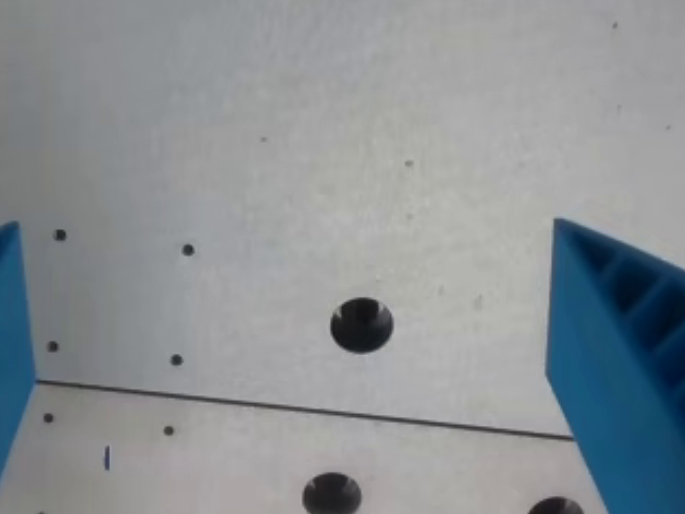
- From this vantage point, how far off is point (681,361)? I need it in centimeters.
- Looks like 12.5 centimeters.
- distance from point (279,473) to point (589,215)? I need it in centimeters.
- They're about 12.2 centimeters apart.
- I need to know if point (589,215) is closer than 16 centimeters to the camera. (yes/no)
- No
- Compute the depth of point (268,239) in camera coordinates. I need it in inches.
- About 14.6 inches from the camera.
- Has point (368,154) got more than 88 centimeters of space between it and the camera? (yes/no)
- No
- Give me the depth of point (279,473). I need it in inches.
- Estimated at 15.9 inches.
